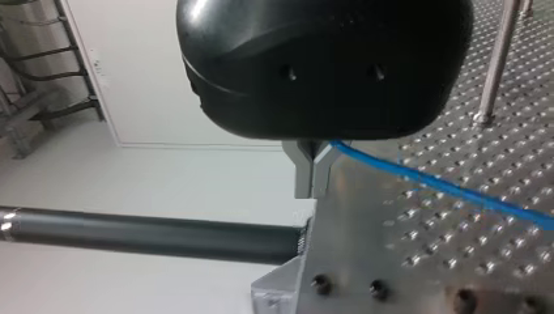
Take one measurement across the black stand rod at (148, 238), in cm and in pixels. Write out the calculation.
Real size ≈ 2.8 cm
Opposite edges: (148, 252), (150, 217)
Apparent size = sqrt((150 - 148)^2 + (252 - 217)^2) = 35 px
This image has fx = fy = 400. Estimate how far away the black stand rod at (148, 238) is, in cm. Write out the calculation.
Depth = focal length * real size / apparent size = 400 * 2.8 / 35 = 32.0 cm
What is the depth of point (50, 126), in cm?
186.1
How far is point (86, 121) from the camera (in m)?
1.899
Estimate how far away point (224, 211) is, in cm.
128.4
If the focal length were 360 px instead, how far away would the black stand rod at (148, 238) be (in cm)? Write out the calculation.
Depth = focal length * real size / apparent size = 360 * 2.8 / 35 = 28.8 cm
